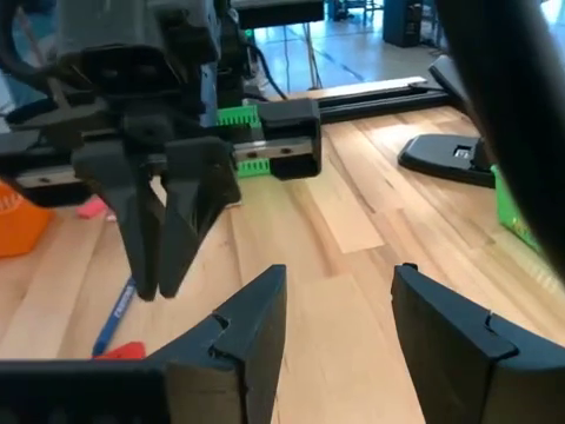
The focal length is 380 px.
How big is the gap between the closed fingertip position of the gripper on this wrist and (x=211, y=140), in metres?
0.12

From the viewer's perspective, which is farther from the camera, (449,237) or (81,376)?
(449,237)

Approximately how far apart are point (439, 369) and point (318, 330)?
0.21 metres

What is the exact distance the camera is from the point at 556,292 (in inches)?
11.07

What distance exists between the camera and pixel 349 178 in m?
0.46

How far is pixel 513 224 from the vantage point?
13.28 inches

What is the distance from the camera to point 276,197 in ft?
1.44

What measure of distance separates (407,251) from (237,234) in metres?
0.17

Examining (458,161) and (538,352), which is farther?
(458,161)

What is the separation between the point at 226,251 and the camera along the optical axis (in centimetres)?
36.6

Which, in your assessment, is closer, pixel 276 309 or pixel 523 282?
pixel 276 309

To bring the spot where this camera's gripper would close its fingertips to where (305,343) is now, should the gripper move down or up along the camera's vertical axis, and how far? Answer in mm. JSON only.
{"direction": "down", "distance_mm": 74}

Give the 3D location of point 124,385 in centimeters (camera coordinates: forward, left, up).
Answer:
(3.6, 1.4, -1.6)

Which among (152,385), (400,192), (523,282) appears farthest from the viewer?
(400,192)

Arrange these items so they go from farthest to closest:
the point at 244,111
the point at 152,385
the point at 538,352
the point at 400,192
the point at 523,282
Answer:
the point at 244,111
the point at 400,192
the point at 523,282
the point at 538,352
the point at 152,385

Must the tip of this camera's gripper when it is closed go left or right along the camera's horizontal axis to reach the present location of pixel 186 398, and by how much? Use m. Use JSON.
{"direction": "left", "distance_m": 0.027}

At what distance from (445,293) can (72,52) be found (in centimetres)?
17.5

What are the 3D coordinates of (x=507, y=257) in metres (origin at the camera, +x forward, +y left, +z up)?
(0.319, -0.196, -0.039)

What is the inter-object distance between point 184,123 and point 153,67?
0.113 feet

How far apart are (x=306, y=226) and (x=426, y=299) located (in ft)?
1.00

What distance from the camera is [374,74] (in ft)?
11.08

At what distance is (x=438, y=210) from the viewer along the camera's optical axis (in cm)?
38.7

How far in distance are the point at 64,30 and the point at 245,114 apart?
397mm

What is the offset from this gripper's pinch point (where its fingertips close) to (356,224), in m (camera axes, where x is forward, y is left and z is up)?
(0.274, -0.057, 0.007)

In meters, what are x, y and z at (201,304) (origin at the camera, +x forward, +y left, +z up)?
(0.313, 0.064, -0.074)

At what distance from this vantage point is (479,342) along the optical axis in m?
0.06

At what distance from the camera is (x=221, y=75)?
1.781 feet
